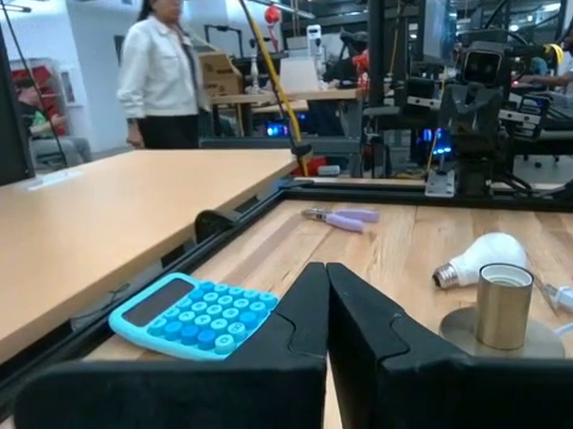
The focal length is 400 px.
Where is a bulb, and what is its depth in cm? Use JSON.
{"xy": [498, 248], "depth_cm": 44.3}
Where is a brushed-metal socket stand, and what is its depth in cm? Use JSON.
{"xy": [492, 329], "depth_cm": 32.7}
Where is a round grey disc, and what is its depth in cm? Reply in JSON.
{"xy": [543, 345], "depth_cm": 32.9}
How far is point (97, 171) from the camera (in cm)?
123.2
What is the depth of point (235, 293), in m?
0.429
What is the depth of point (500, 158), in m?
0.676
